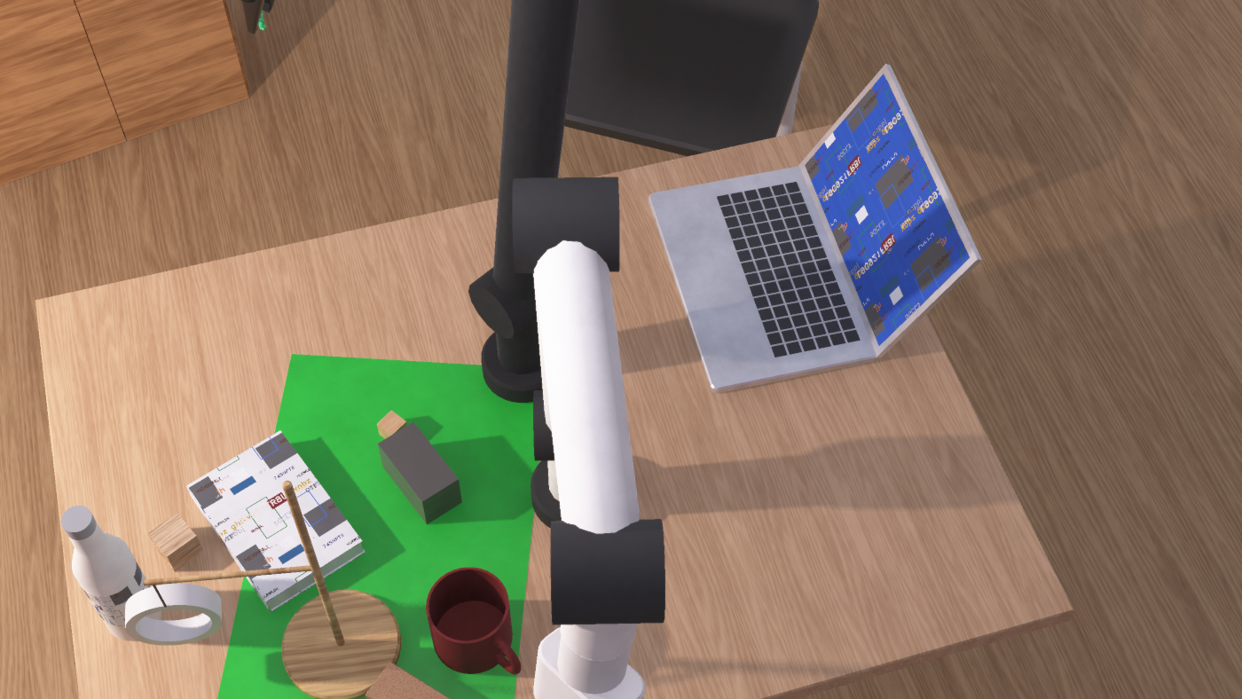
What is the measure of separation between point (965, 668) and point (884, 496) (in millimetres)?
780

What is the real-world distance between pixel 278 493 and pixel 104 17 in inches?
55.34

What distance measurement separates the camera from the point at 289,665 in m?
1.68

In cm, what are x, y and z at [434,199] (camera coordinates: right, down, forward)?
(-36.2, -29.1, 300.6)

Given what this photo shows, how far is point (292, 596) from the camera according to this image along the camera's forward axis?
1740mm

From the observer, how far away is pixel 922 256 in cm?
186.9

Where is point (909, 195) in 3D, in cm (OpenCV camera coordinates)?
(35.3, -18.8, 189.9)

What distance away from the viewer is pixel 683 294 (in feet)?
6.46

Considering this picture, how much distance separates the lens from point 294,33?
3.25 meters

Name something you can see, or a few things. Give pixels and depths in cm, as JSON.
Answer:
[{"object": "book", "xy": [267, 520], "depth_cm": 176.2}, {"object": "cube", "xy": [176, 542], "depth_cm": 173.4}]

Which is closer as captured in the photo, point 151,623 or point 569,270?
point 569,270

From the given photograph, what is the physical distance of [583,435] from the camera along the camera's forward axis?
1156mm

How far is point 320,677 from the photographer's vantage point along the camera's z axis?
167.3cm

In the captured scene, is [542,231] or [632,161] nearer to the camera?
[542,231]

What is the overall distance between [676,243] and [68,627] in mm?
1228

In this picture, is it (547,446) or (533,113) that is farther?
(547,446)

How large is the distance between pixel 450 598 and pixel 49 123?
1683 mm

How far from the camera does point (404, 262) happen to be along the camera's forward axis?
200.5 centimetres
